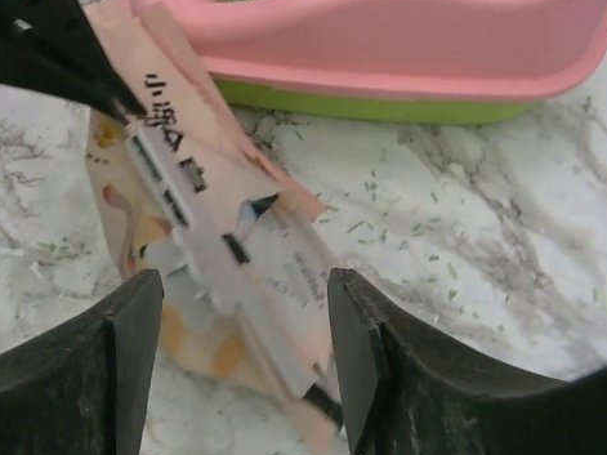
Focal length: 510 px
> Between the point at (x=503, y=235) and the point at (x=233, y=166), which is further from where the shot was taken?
the point at (x=503, y=235)
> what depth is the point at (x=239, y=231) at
10.2 in
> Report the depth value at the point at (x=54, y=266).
15.2 in
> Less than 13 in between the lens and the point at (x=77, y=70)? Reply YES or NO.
YES
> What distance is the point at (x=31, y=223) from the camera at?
15.7 in
